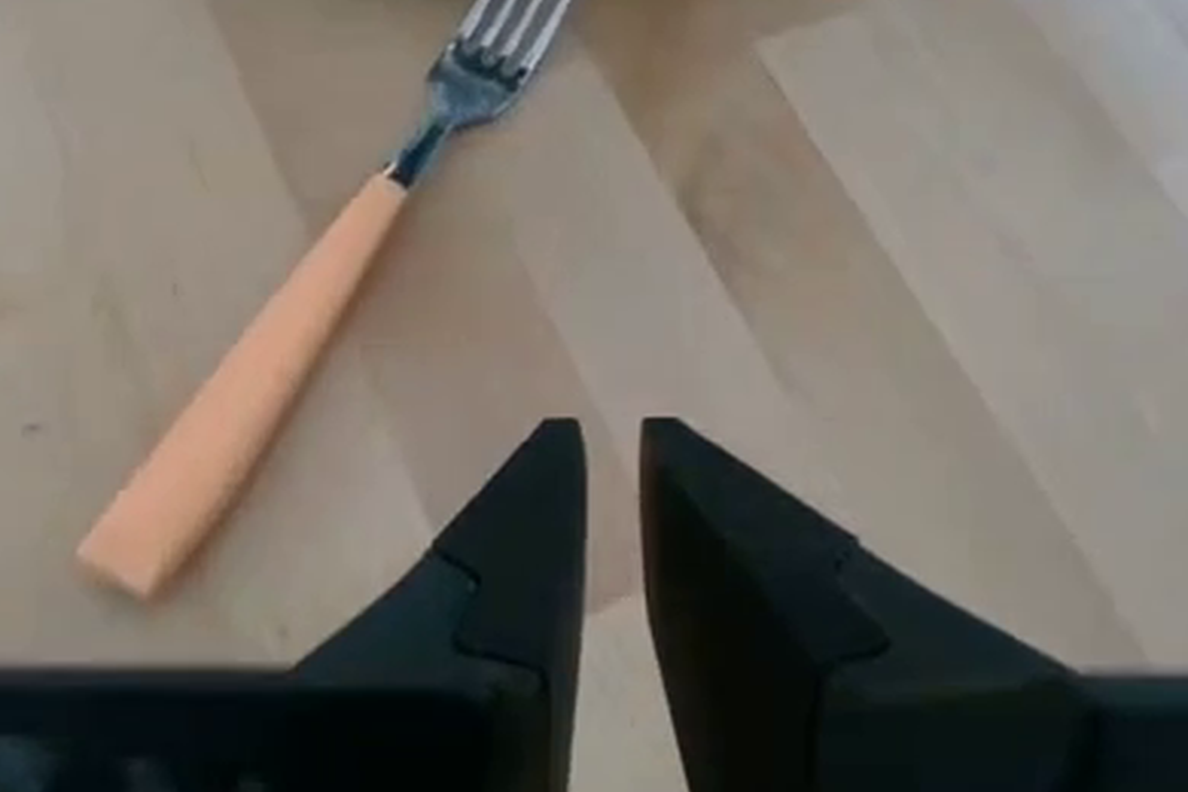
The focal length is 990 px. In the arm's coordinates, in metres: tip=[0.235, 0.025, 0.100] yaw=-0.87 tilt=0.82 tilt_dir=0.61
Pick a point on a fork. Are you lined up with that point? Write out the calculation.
Fork: pixel (159, 519)
Where the gripper would land if lowered straight down: (525, 629)
Gap right in the picture ~ -0.075 m
Gap up in the picture ~ 0.018 m
Picture right, in the arm's axes = (cos(yaw), sin(yaw)) = (cos(-0.87), sin(-0.87)) = (0.645, -0.764)
Picture up, in the arm's axes = (-sin(yaw), cos(yaw)) = (0.764, 0.645)
Move = gap right * picture right + gap up * picture up = -0.075 * (0.645, -0.764) + 0.018 * (0.764, 0.645) = (-0.035, 0.069) m
Target = tip + move = (0.235, 0.025) + (-0.035, 0.069) = (0.200, 0.094) m
Distance to move = sqrt((-0.035)**2 + 0.069**2) = 0.077 m
Lined up (within 0.02 m)? 0.077 >= 0.02, so no
